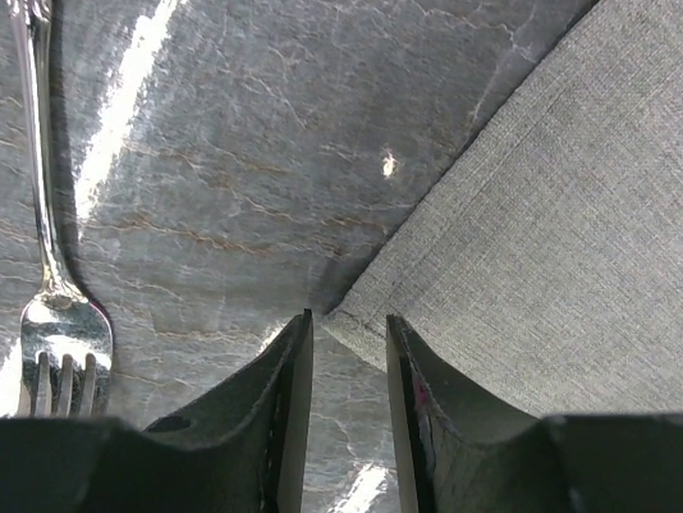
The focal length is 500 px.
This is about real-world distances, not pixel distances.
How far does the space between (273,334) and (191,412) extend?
0.081 metres

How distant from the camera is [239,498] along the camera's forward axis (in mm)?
57

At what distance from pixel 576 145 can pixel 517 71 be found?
0.095 ft

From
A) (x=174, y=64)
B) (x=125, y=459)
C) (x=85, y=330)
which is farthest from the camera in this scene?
(x=85, y=330)

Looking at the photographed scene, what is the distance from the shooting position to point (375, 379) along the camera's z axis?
0.170 metres

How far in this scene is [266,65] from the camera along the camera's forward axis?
5.18 inches

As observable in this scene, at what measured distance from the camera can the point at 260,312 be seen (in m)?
0.158

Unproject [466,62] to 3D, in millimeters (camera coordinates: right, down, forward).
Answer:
(34, -53, 134)

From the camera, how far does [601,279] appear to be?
0.162m

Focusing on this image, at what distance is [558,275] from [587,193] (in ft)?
0.091

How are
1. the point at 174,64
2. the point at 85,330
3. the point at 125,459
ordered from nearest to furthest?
the point at 125,459 → the point at 174,64 → the point at 85,330

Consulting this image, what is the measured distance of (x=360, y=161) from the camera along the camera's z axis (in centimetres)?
14.3

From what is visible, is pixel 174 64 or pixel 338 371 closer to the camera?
pixel 174 64

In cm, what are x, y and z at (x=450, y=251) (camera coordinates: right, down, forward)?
(3.4, -0.2, 15.4)

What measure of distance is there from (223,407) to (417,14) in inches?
4.21

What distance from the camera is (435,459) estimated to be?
64 mm

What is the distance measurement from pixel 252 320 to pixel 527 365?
0.314 ft

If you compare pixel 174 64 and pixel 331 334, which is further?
pixel 331 334

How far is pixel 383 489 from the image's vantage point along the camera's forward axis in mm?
189

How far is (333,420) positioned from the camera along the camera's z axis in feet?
0.576

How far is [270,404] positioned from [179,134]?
83mm

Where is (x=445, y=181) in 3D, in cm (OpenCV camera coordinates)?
(3.1, -2.2, 14.6)

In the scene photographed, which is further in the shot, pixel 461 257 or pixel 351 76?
pixel 461 257
